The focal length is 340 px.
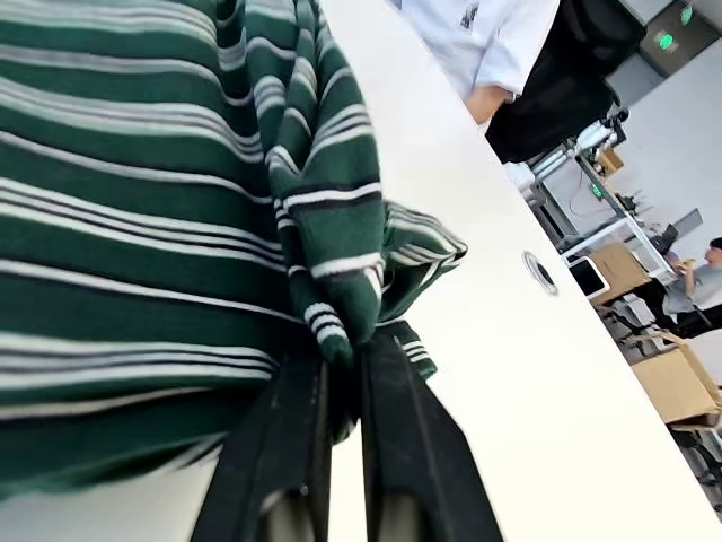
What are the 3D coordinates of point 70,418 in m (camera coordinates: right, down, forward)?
(-0.077, 0.033, 0.091)

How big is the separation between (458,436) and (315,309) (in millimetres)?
39

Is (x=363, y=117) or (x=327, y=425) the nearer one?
(x=327, y=425)

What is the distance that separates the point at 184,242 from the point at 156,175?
29 millimetres

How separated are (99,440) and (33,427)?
1.6 cm

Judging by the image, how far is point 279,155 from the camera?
10.1 centimetres

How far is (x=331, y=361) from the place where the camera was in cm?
7.4

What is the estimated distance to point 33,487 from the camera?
3.09 inches

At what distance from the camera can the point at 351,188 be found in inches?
3.40

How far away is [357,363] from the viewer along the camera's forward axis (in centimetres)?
7.5

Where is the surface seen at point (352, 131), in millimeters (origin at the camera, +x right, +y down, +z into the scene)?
(-1, -46, 96)

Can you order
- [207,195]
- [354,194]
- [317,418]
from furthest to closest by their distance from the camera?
[207,195]
[354,194]
[317,418]

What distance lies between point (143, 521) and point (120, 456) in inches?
0.72

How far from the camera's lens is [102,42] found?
0.135 m

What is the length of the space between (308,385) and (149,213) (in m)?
0.082

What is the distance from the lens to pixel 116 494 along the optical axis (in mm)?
83

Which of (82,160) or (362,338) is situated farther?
(82,160)

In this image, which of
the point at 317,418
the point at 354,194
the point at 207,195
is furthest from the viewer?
the point at 207,195

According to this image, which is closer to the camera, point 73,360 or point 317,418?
point 317,418

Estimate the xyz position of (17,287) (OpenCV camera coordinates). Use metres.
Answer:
(-0.097, -0.003, 0.097)

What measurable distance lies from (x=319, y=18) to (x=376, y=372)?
14.6 cm

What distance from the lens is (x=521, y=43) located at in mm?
807

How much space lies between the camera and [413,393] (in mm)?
65
